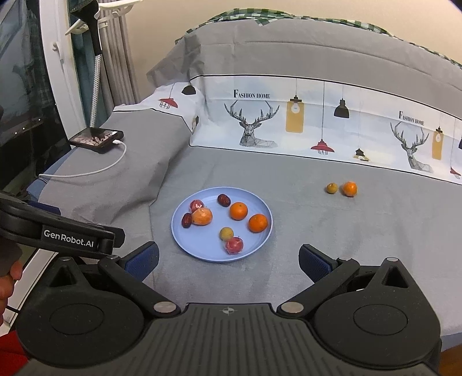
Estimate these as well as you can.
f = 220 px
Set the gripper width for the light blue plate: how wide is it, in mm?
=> 197 millimeters
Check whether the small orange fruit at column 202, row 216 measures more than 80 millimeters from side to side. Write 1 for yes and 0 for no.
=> 0
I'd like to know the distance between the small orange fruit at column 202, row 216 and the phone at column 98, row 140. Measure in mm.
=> 289 millimeters
